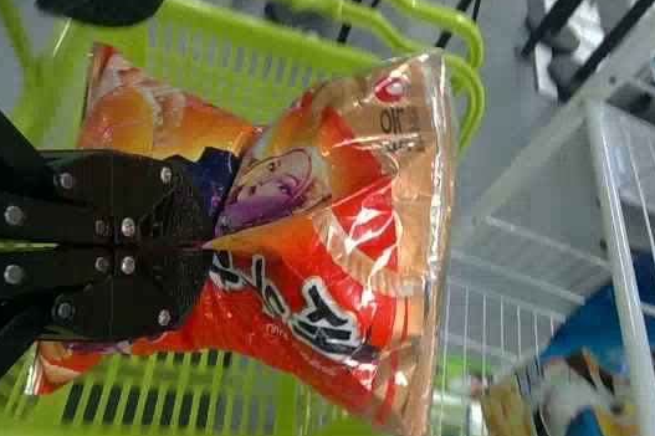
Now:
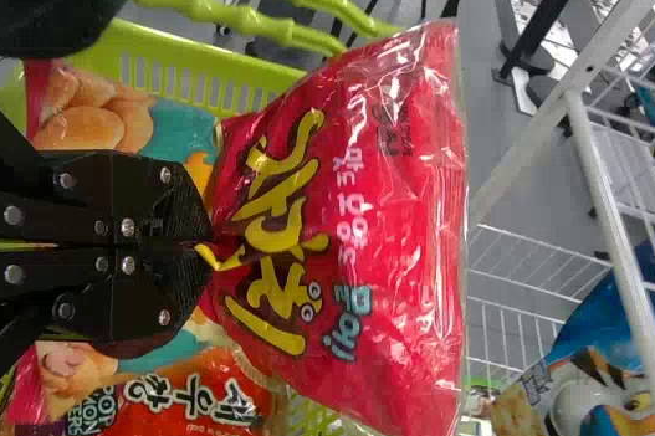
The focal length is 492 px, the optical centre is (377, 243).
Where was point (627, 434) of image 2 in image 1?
[610, 435]
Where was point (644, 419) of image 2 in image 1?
[628, 424]
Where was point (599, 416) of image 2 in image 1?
[586, 417]
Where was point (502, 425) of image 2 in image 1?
[492, 414]
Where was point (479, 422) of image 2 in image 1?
[470, 408]
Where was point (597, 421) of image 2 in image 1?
[583, 421]
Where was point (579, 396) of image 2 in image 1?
[569, 396]
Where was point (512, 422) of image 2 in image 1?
[502, 413]
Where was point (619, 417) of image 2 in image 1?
[605, 420]
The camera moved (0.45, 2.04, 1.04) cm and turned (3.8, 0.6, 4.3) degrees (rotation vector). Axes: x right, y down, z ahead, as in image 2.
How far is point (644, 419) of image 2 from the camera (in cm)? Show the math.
In image 1: (628, 424)
Lens distortion: small
With the camera's turn undone = (628, 424) rotated by (-3.8, -0.6, -4.3) degrees = (642, 441)
Parallax in y = 441 − 419 = 22 px
Pixels from centre = 441 − 243 = 198 px
Depth = (focal length × move down − pixels from centre × move ahead) ÷ parallax = (492 × 2.04 − 198 × 1.04) ÷ 22 = (1003.68 − 205.92) ÷ 22 = 797.76 ÷ 22 = 36.3 cm
